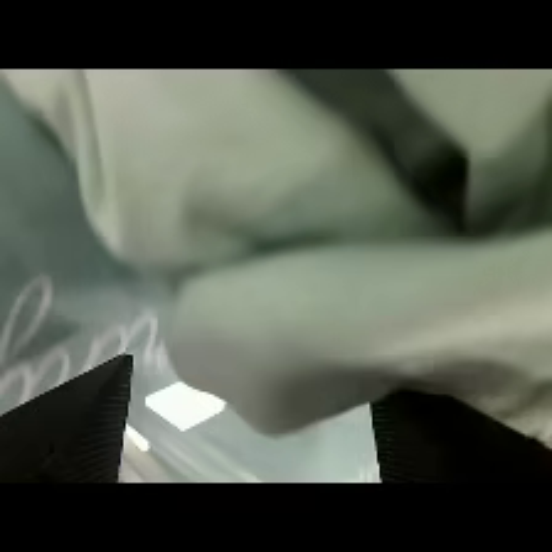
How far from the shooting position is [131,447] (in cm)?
19.3

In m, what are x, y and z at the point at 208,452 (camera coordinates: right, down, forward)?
(-0.018, 0.060, 0.215)

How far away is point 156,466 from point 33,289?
0.077 m

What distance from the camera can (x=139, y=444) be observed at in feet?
0.640

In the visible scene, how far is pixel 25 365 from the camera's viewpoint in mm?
166

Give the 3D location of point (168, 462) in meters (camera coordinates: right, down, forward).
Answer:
(-0.031, 0.061, 0.204)

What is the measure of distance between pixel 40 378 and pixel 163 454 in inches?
2.14

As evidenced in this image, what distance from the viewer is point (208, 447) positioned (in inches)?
8.43

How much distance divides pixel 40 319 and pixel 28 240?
2.3 centimetres

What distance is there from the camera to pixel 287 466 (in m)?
0.243

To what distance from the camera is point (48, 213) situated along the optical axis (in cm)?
16.1

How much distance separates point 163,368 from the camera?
195 mm

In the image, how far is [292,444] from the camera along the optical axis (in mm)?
243

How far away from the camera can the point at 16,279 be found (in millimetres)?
160

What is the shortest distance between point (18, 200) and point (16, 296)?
2.6 cm

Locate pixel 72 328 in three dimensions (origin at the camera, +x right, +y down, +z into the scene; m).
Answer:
(-0.054, 0.013, 0.172)

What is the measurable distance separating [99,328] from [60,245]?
0.093ft

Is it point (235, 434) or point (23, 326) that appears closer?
point (23, 326)

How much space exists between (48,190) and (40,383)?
5.5 cm
